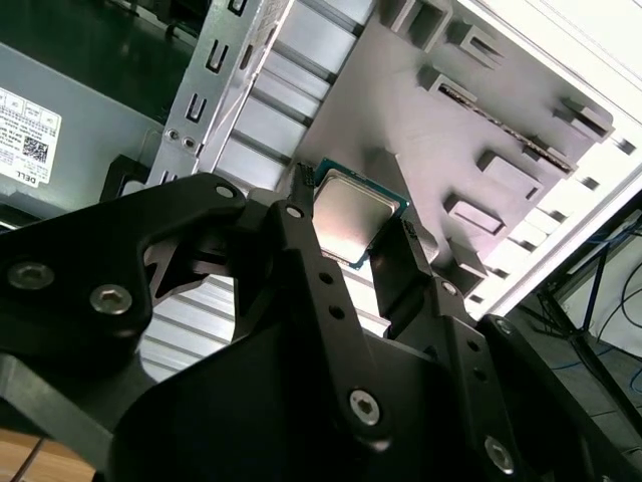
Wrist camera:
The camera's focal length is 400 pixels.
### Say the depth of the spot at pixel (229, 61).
5.8 inches

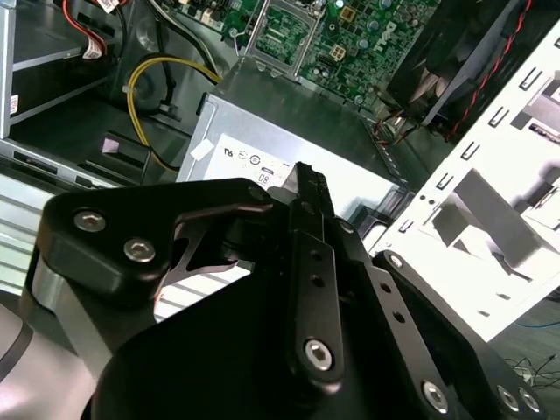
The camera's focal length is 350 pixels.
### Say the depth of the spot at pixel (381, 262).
4.5 inches

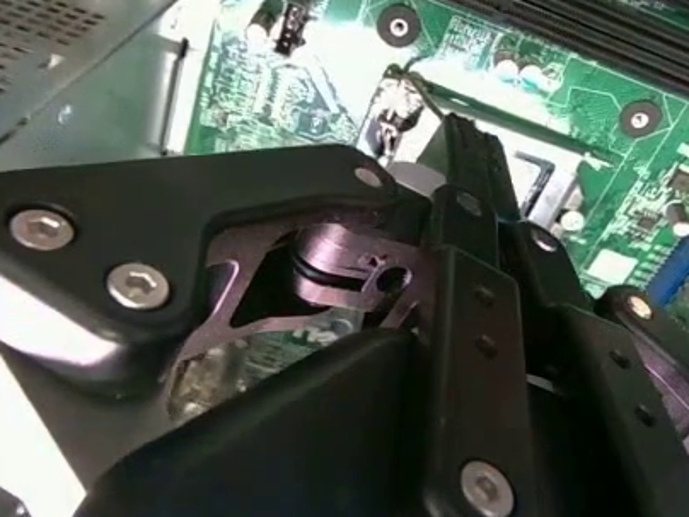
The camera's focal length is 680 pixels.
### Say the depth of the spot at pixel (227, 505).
2.4 inches

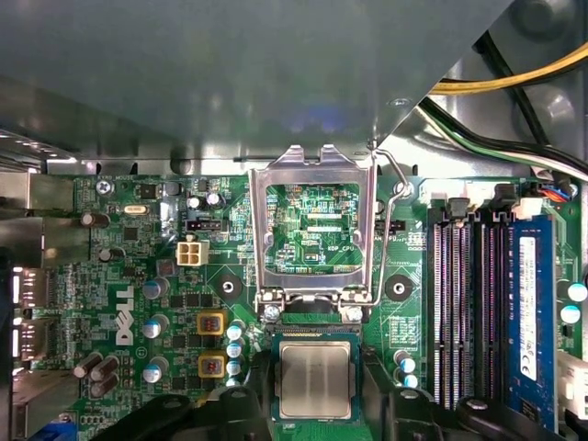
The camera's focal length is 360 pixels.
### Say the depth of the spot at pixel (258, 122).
4.4 inches

